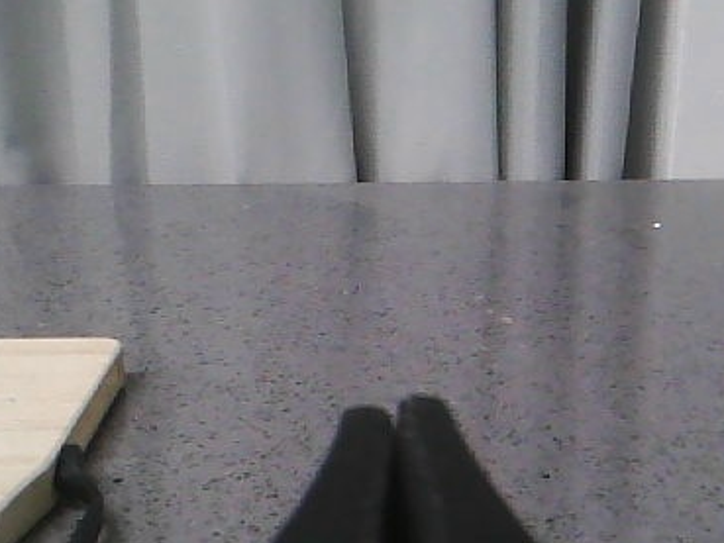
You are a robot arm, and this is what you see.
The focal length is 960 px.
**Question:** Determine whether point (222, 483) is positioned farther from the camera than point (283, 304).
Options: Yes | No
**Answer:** No

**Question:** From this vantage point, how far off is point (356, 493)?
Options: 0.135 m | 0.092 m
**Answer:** 0.092 m

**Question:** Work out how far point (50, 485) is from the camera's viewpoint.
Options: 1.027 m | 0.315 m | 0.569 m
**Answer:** 0.315 m

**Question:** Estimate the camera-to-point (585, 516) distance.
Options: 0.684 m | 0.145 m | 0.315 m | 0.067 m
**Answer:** 0.315 m

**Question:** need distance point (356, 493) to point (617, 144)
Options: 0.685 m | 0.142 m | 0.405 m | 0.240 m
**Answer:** 0.685 m

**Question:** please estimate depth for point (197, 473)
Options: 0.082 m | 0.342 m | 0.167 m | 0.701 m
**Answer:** 0.342 m

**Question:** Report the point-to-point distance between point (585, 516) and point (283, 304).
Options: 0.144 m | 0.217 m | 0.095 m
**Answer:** 0.217 m

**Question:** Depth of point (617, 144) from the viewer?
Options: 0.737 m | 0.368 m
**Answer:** 0.737 m

